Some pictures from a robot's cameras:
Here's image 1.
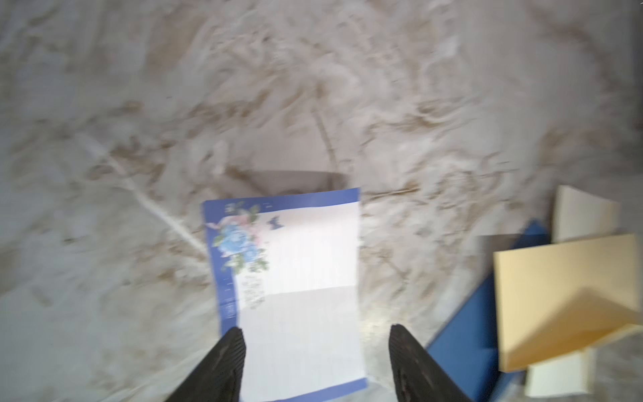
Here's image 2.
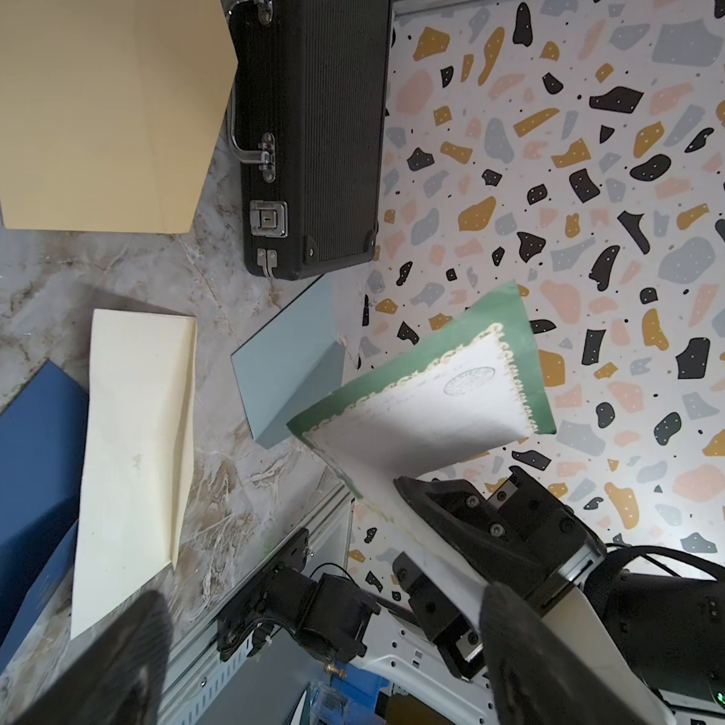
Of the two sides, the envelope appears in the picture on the left.
